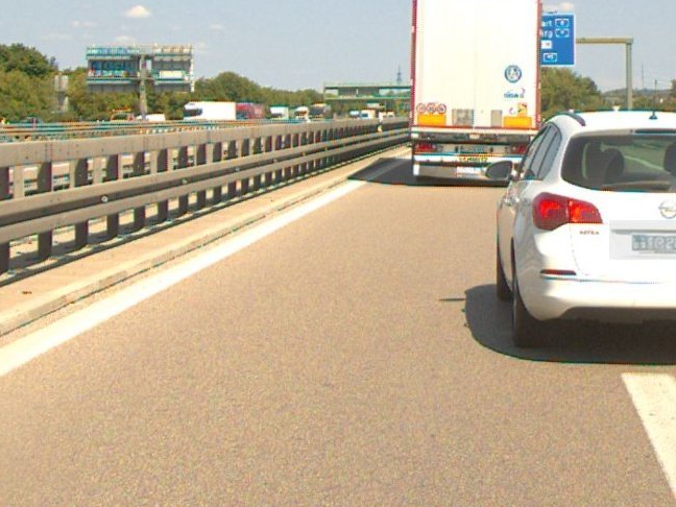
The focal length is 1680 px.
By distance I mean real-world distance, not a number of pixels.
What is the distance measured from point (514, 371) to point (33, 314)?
12.9ft

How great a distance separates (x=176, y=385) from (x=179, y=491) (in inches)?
94.3

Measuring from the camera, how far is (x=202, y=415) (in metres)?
8.56

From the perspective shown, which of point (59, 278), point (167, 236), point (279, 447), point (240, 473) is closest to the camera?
point (240, 473)

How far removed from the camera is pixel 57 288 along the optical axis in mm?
13559

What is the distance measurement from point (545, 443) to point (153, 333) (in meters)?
4.36

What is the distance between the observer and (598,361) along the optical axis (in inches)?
404

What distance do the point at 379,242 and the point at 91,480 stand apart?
482 inches

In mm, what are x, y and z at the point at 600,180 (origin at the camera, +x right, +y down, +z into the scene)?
(1467, -382, 9354)

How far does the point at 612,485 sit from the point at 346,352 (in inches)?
152

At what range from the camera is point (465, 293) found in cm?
1398

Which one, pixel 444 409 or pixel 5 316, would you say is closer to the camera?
pixel 444 409

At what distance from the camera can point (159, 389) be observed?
9301 mm

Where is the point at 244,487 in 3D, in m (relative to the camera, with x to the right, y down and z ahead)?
(-0.37, 0.90, 6.97)

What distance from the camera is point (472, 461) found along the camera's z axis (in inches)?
295

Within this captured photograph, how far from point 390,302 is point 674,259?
4.34 meters

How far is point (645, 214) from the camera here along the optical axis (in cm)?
932

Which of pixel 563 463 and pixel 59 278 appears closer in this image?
pixel 563 463

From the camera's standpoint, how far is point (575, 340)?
935cm

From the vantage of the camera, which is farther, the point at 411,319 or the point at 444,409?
the point at 411,319

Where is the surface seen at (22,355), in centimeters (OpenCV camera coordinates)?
(-192, 58, 1058)

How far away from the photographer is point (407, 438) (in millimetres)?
7950

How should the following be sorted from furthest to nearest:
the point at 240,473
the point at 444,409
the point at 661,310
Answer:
the point at 661,310 > the point at 444,409 > the point at 240,473
